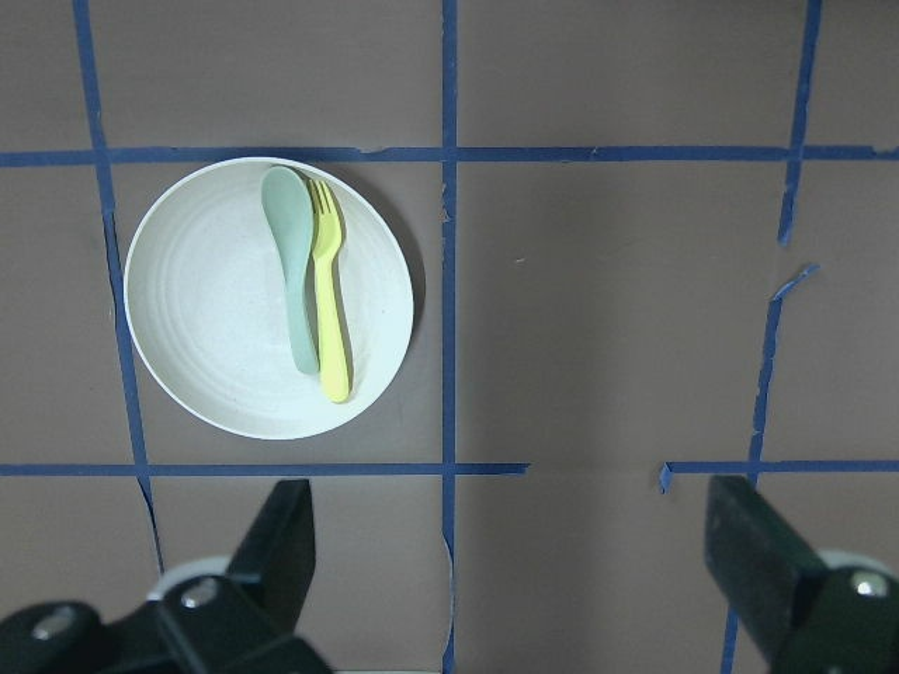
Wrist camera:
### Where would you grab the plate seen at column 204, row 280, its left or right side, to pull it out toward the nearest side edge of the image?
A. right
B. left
B

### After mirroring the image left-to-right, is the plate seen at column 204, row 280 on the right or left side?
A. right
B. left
A

